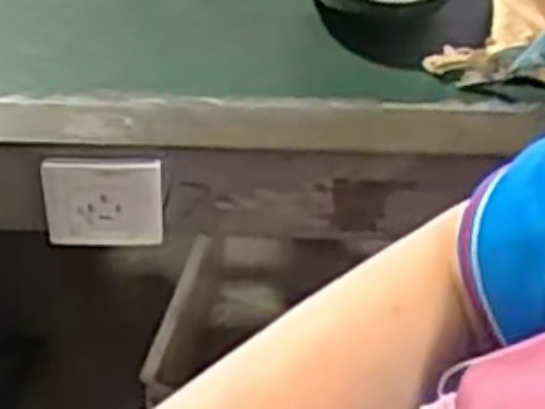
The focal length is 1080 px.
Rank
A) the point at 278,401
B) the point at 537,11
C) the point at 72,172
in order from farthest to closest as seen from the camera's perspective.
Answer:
the point at 537,11, the point at 72,172, the point at 278,401

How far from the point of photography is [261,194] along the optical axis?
819mm

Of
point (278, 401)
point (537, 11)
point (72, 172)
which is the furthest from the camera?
point (537, 11)

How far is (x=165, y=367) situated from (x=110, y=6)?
592 mm

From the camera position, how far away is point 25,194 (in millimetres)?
813

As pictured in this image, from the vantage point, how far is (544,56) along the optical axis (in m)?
0.849

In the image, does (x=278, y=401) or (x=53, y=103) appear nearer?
(x=278, y=401)

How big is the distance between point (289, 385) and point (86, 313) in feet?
4.151

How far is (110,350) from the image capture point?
5.537 feet

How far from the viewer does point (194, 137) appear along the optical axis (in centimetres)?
78.6

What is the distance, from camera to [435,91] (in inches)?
33.00

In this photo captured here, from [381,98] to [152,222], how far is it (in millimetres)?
199

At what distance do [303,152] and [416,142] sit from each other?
8.2cm

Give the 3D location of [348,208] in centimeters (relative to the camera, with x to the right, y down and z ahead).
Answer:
(5.6, 0.3, 82.9)

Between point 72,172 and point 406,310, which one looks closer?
point 406,310

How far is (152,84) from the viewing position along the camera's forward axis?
2.687 ft

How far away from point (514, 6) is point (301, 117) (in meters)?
0.216

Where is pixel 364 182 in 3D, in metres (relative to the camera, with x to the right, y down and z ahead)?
(0.067, -0.017, 0.811)

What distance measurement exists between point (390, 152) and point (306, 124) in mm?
65

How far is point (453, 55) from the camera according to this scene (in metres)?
0.861

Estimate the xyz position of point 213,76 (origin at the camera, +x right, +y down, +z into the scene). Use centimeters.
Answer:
(-4.6, -10.0, 83.4)

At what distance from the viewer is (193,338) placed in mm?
1367

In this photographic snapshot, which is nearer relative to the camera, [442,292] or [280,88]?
[442,292]
